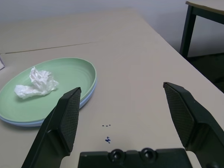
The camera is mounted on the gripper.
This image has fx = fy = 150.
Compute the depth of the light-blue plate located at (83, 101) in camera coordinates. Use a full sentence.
The depth of the light-blue plate located at (83, 101) is 10.1 in.
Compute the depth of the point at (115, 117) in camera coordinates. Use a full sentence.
The depth of the point at (115, 117) is 10.1 in.
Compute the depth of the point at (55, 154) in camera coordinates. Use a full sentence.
The depth of the point at (55, 154) is 3.3 in.
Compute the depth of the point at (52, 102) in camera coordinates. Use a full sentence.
The depth of the point at (52, 102) is 11.2 in.
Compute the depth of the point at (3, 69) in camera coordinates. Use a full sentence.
The depth of the point at (3, 69) is 15.7 in.
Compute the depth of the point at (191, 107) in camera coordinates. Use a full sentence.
The depth of the point at (191, 107) is 3.5 in.
